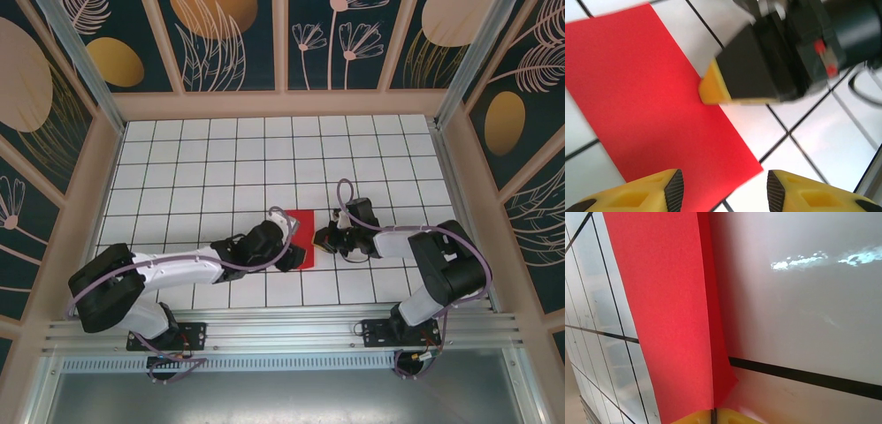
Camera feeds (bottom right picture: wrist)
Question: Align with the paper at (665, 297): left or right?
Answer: left

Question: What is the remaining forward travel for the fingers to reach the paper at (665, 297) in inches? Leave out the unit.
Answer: 2.0

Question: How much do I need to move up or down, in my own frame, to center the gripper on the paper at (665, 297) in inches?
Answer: up: 1.3

